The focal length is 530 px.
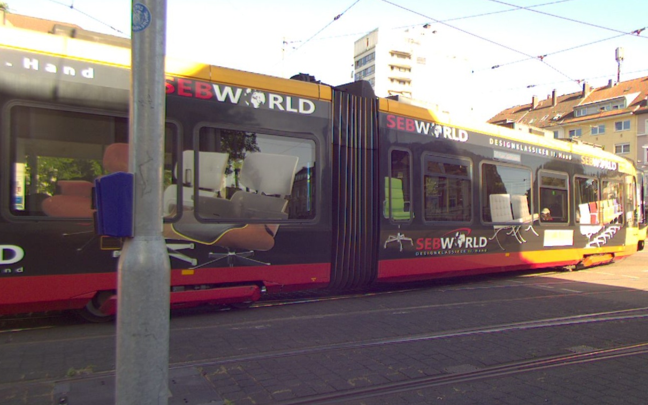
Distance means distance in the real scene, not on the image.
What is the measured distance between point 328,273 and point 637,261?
1157 cm

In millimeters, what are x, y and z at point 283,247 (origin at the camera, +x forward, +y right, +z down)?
(7630, -566, 621)

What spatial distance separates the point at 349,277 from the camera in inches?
335

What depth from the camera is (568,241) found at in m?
12.7

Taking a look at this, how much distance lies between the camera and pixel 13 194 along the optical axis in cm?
599

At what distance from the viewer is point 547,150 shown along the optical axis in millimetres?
12241

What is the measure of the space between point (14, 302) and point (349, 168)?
187 inches

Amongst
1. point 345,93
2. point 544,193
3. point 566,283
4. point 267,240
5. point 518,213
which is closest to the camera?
point 267,240

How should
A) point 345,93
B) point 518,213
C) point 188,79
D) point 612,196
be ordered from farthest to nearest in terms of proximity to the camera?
point 612,196 → point 518,213 → point 345,93 → point 188,79

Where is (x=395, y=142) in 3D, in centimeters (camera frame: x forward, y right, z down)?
(871, 120, -95)

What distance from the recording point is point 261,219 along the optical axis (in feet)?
24.4

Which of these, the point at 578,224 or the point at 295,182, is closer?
the point at 295,182

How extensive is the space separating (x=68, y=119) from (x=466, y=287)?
23.2 feet

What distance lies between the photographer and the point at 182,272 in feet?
22.9

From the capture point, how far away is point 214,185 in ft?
23.5

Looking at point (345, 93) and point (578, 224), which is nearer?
point (345, 93)

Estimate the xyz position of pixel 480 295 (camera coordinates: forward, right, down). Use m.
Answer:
(8.68, 2.65, 1.51)

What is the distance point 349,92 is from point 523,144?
182 inches

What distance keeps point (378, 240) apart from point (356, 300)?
3.82ft

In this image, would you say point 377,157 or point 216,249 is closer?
point 216,249

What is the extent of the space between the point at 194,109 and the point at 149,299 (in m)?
2.40

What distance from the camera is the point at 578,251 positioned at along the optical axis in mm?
13354

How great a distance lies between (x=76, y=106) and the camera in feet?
20.8
